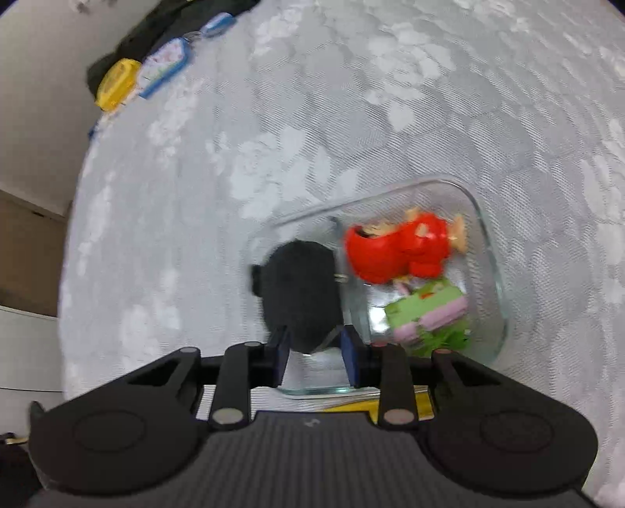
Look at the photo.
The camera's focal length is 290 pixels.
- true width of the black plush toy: 2.4 in
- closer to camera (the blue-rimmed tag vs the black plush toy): the black plush toy
